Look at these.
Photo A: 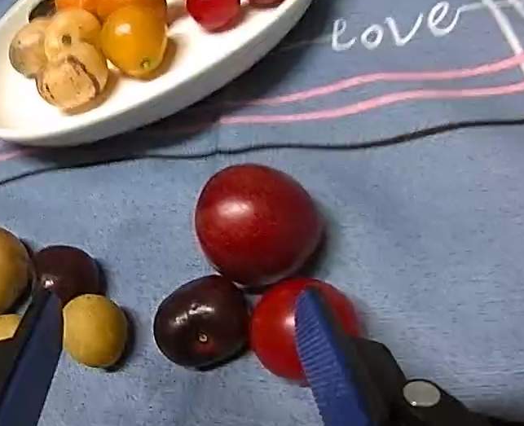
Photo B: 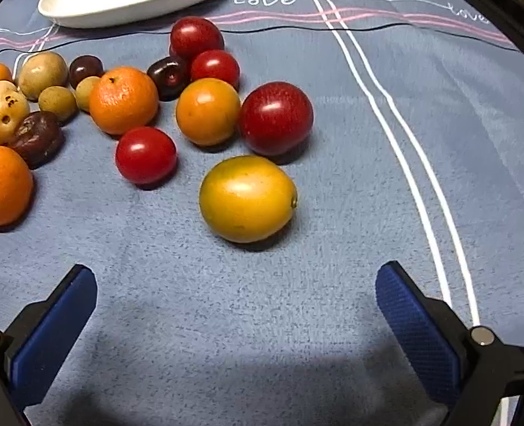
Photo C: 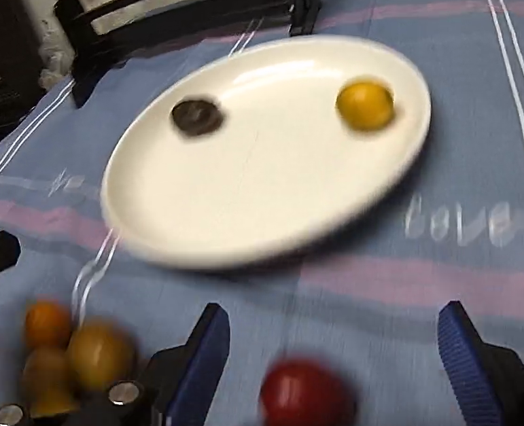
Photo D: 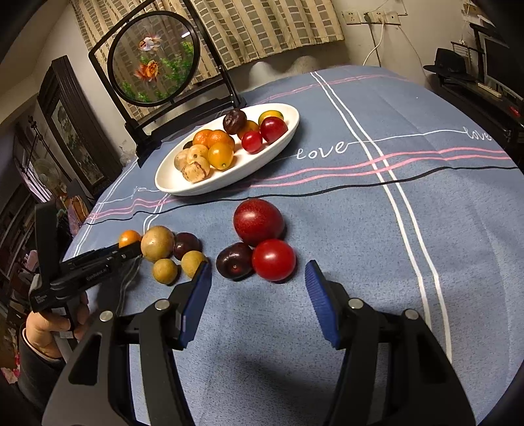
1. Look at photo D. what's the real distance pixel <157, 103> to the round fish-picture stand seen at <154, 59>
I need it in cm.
It comes to 14.0 centimetres.
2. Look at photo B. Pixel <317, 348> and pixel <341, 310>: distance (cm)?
It's about 1.9 centimetres.
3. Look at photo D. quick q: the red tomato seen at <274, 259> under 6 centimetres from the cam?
No.
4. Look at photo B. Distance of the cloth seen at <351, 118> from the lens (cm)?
About 20.0 centimetres from the camera.
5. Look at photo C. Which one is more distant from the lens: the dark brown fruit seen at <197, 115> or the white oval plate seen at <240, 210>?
The farther one is the dark brown fruit.
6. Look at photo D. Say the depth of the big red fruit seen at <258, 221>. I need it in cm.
15.2 centimetres.
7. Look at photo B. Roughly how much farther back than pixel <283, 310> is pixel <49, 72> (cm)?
Around 7.3 centimetres, I think.
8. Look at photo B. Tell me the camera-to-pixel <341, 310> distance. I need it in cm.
Estimated at 13.6 centimetres.
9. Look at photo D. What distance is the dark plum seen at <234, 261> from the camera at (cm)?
Roughly 15.3 centimetres from the viewpoint.
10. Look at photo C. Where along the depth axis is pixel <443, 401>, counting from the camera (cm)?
Close to 16.3 centimetres.
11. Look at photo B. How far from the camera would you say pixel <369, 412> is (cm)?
Pixel <369, 412> sits about 10.9 centimetres away.
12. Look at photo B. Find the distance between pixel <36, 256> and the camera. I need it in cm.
14.5 centimetres.
